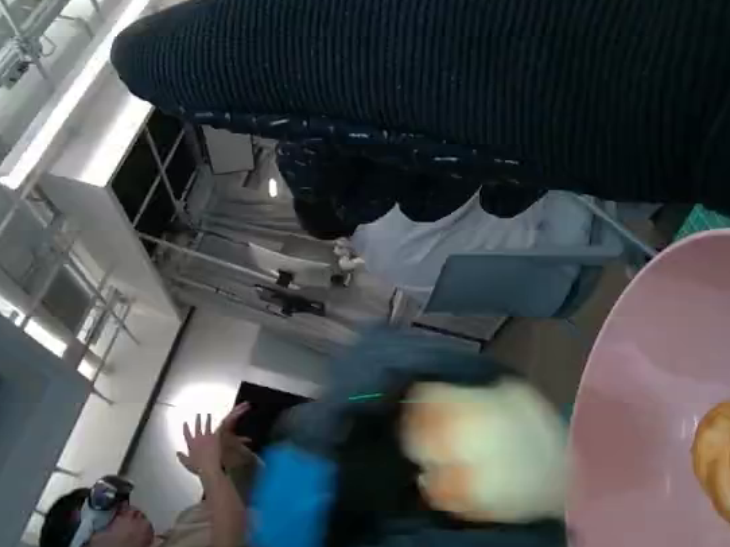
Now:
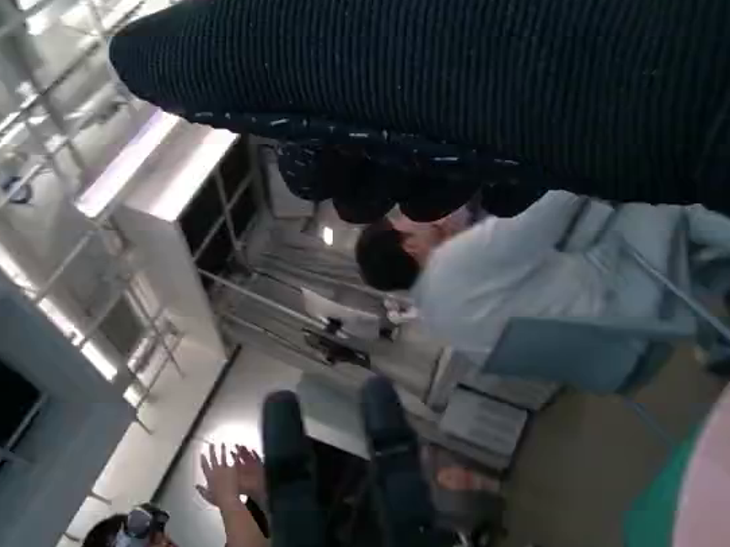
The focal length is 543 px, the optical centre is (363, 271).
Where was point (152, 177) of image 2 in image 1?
[76, 141]
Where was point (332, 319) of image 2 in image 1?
[283, 272]
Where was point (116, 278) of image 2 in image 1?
[51, 250]
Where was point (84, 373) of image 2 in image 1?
[31, 352]
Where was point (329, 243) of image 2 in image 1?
[273, 195]
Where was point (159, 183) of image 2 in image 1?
[84, 147]
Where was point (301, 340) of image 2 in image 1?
[254, 295]
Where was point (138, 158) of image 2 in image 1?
[56, 122]
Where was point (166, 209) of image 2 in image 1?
[95, 174]
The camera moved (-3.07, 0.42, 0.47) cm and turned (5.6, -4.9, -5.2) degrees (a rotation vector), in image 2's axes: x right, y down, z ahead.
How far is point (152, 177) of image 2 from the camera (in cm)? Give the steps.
Match in image 1: (76, 141)
Lens distortion: small
Without the rotation = (76, 141) rotated by (-5.6, 4.9, 5.2) degrees = (148, 178)
Parallax in x = 148 - 152 = -4 px, too small to triangulate
Estimated depth ≈ 318.4 cm
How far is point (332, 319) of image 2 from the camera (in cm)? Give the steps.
Match in image 1: (283, 272)
Lens distortion: small
Without the rotation = (283, 272) rotated by (-5.6, 4.9, 5.2) degrees = (328, 320)
Parallax in x = 328 - 332 = -4 px, too small to triangulate
Estimated depth ≈ 365.1 cm
